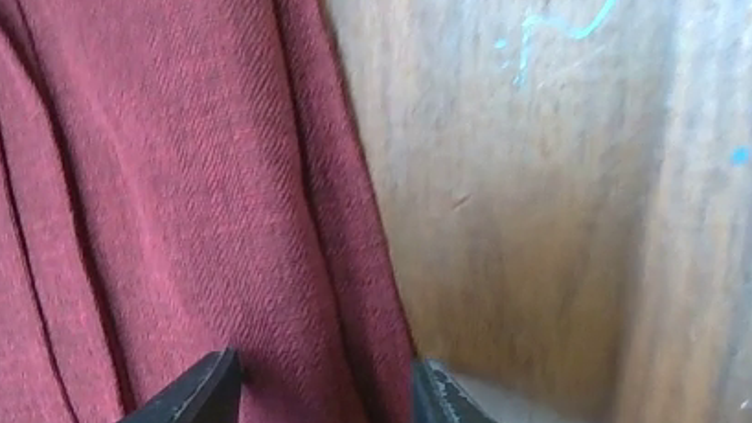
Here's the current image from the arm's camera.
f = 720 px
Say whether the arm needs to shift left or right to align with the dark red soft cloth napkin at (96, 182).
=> left
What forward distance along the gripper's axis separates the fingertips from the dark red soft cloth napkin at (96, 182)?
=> 54 mm
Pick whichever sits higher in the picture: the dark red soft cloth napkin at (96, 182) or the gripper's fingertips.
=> the dark red soft cloth napkin at (96, 182)
